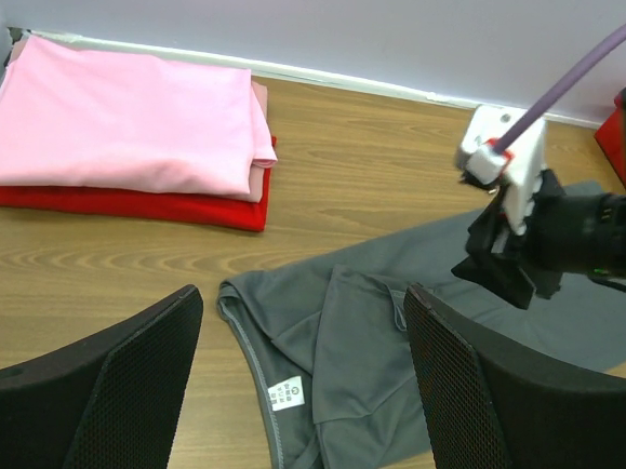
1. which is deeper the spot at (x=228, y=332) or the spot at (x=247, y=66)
the spot at (x=247, y=66)
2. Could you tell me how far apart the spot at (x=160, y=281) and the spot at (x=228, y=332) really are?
84mm
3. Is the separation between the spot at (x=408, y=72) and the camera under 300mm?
no
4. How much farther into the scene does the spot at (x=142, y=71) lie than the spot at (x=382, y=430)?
106mm
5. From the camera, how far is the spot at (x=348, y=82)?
652mm
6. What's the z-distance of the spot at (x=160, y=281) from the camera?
414mm
